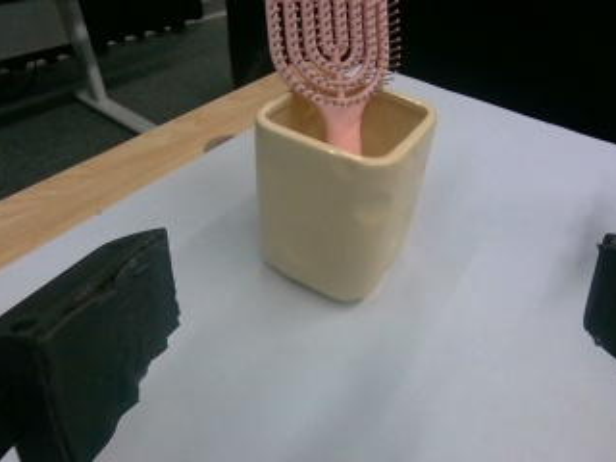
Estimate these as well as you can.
Taking depth into account, point (359, 58) and point (287, 147) are 7 cm apart.
Taking depth into account, point (153, 178) and point (513, 443) are 35 cm apart.
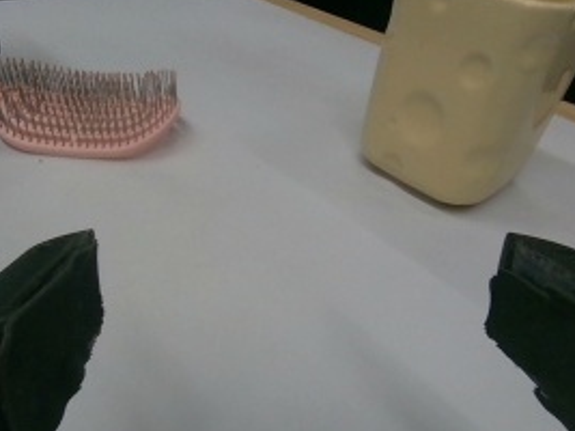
Taking depth into account, point (339, 37) and point (401, 123) are 27 cm apart.
Taking depth into account, point (11, 341) and point (468, 279) are 21 cm apart.
